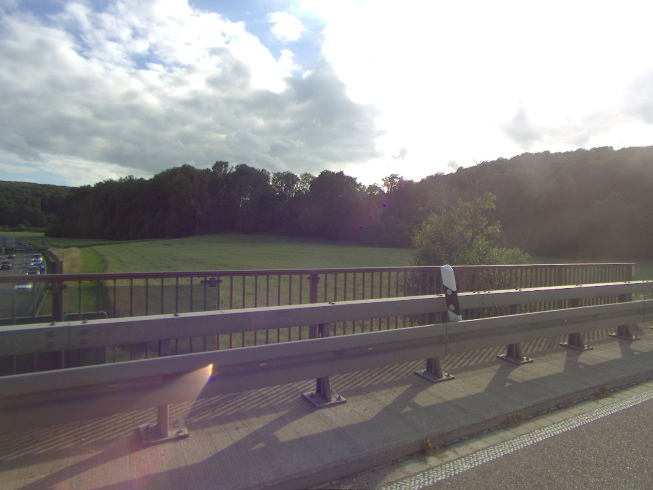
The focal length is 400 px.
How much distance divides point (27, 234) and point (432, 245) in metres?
43.7

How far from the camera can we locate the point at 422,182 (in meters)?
15.8

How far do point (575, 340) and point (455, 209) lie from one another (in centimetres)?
1236

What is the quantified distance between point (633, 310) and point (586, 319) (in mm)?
1224

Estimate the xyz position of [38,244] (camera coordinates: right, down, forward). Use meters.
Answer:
(-30.24, -0.06, 42.82)

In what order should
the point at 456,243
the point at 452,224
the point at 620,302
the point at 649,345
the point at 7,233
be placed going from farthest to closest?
the point at 7,233 > the point at 452,224 > the point at 456,243 > the point at 620,302 > the point at 649,345

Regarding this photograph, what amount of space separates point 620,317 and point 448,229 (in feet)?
32.8

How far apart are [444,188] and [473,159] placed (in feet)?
5.90

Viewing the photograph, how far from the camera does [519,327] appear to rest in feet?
14.8

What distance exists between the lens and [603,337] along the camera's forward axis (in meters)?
5.64

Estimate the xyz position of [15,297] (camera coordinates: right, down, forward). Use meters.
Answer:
(-2.49, 0.40, 3.27)

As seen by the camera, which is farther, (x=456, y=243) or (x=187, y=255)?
(x=187, y=255)

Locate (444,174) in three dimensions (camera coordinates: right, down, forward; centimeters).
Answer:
(488, -278, 1647)

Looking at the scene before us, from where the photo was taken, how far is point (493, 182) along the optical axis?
15056 mm

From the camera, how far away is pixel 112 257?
7443 cm

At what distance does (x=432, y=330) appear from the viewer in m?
16.9

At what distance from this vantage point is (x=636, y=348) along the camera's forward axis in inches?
201

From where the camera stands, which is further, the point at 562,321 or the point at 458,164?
the point at 458,164

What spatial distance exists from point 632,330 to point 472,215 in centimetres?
1044

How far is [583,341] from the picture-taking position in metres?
5.37

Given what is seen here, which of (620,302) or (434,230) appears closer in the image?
(620,302)

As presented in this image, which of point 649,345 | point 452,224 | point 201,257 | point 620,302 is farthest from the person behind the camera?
point 201,257

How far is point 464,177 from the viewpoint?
16.0 meters
